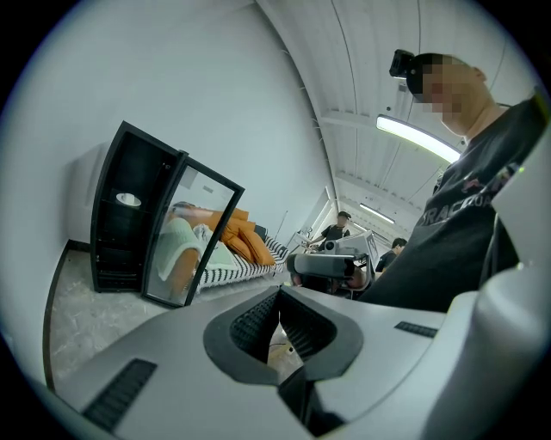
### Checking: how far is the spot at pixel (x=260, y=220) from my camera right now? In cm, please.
It's roughly 213.2 centimetres from the lens.

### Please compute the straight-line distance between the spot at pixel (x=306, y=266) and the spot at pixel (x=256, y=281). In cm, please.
They're about 174.6 centimetres apart.

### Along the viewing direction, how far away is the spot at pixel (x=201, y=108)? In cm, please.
It's about 79.0 centimetres away.

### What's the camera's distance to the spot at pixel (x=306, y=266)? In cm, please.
I'd estimate 15.5 centimetres.

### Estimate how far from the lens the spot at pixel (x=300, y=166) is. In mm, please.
About 2213 millimetres from the camera.

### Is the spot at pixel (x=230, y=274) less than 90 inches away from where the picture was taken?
Yes.

